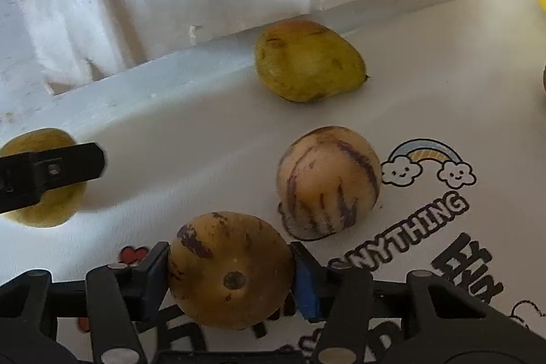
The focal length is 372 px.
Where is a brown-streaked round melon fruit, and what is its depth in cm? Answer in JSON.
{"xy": [231, 269], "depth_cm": 11.3}
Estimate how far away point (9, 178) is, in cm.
11.3
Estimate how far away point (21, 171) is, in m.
0.116
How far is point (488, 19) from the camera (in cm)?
26.2
